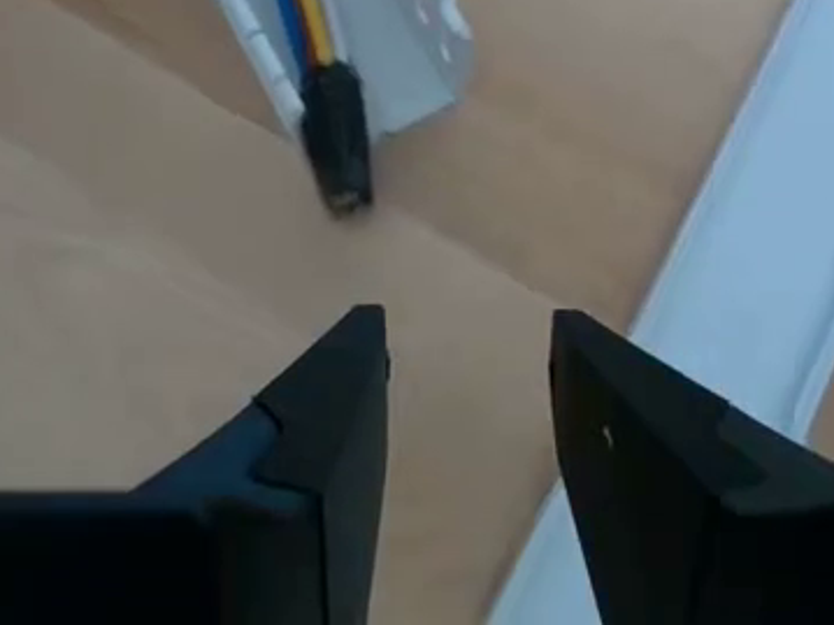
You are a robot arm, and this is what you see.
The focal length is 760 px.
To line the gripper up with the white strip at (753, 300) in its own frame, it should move 9.1 cm right and 4.2 cm down.
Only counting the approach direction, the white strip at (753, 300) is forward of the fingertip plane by 9.2 cm.
